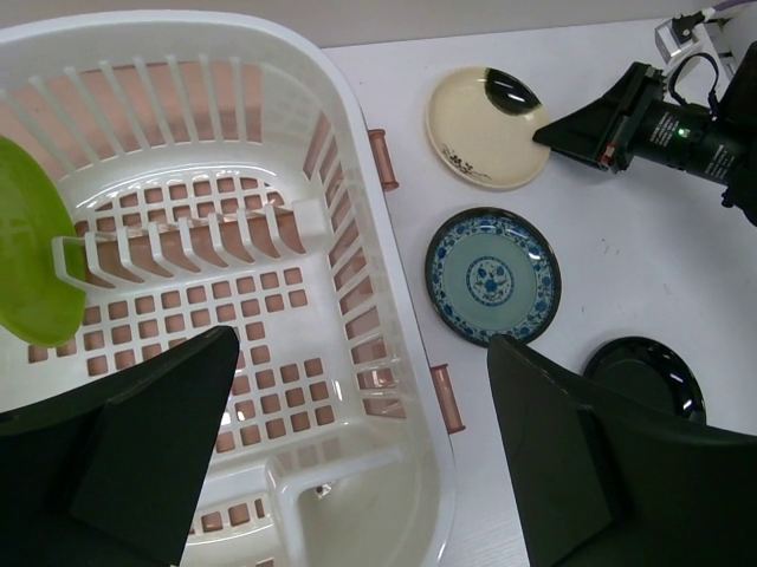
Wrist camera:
**Please report the distance between the lens and the rack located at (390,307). In cm, please. Roughly is fine. Leave out the unit.**
30

**Please report the distance between the lens and the lime green plate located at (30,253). In cm, please. Roughly is fine. Leave out the unit.**
33

**Is the tool tip left of the rack?**
yes

**Gripper needs to go left or right to reach the lime green plate?**
left

